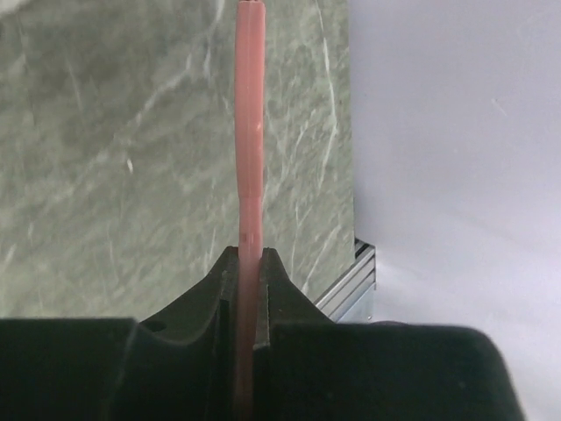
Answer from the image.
Q1. Could you work out the distance between the thin pink strip @ (249, 132) and the spot at pixel (525, 40)?
A1. ~0.304 m

Q2. Could you work out the distance between the spot at pixel (337, 210) and the spot at pixel (499, 102)?
A2. ~0.204 m

Q3. Could you work out the distance between the spot at pixel (383, 82) and the spot at pixel (297, 217)?
A3. ~0.173 m

Q4. Could you work out the distance between the spot at pixel (274, 148) and the spot at pixel (505, 318)?
A4. ~0.356 m

Q5. Say whether the spot at pixel (383, 82) sits closer to the lens than the thin pink strip @ (249, 132) does. Reply YES or NO.
A5. NO

Q6. The spot at pixel (525, 40) — depth?
A6. ~0.316 m

